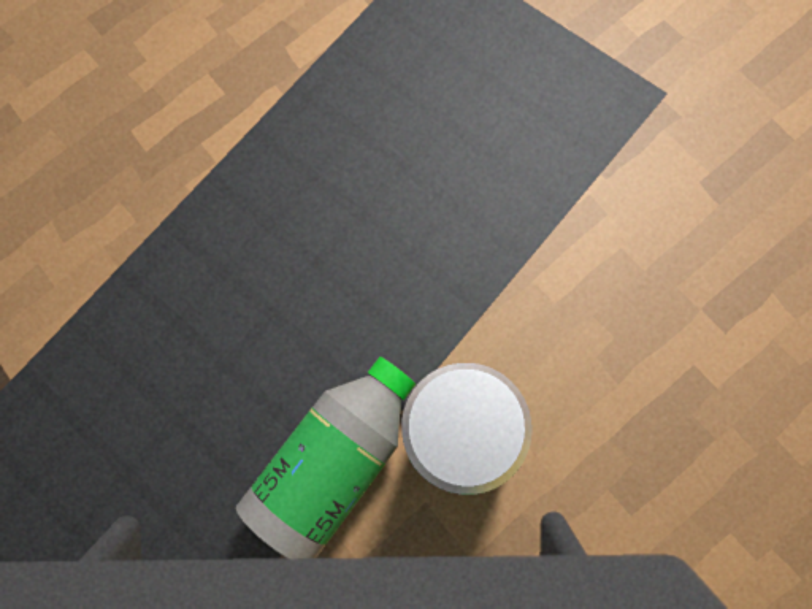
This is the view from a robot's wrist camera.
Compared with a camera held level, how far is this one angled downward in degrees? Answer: 75°
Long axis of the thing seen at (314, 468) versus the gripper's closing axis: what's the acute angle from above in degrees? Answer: 52°
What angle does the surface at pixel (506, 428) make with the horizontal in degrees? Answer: 0°
